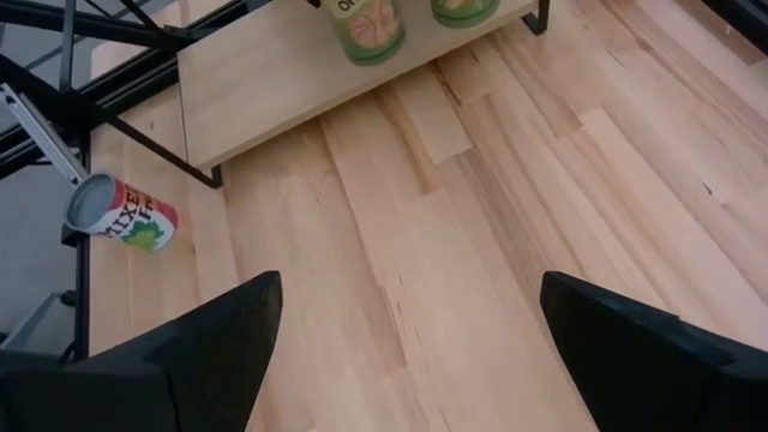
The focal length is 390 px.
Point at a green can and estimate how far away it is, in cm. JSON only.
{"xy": [369, 24], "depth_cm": 37.4}
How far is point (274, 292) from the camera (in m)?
0.098
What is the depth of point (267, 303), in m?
0.092
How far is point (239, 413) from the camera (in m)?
0.081
